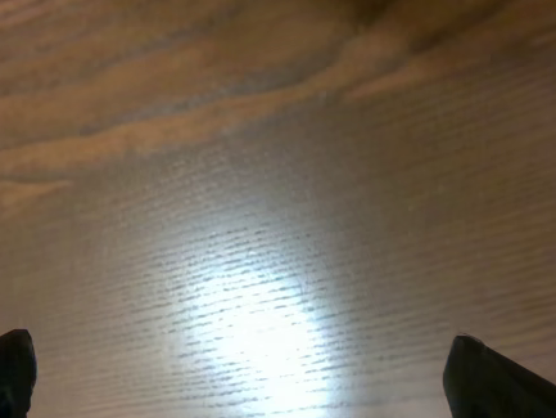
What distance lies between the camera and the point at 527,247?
20.3 centimetres

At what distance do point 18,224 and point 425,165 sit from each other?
20.6 centimetres

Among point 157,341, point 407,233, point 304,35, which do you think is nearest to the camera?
point 304,35

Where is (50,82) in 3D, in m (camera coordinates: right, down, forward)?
(-0.108, -0.060, 0.188)

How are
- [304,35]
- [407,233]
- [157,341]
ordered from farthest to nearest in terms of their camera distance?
[157,341], [407,233], [304,35]

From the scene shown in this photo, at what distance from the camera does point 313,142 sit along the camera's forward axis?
193 millimetres

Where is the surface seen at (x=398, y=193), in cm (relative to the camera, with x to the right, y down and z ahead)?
(5.5, -0.7, 19.8)

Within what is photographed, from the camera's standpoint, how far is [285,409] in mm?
235

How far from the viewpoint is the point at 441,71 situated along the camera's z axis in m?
0.183

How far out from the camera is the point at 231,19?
17.9cm

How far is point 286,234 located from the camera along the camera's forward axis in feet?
0.675

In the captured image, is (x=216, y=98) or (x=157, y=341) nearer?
(x=216, y=98)

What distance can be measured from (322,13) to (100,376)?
225 mm

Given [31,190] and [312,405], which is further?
[312,405]

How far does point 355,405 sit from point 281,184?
131 millimetres

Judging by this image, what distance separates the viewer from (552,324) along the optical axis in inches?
8.41

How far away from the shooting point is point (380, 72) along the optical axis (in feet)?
0.604

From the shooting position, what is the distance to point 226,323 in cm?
22.1

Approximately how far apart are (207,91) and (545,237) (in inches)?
6.64

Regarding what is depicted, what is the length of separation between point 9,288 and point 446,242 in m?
0.232

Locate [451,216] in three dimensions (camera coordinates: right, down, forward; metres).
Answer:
(0.080, 0.004, 0.201)

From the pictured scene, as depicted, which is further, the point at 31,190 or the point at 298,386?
the point at 298,386

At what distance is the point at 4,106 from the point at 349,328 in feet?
0.676
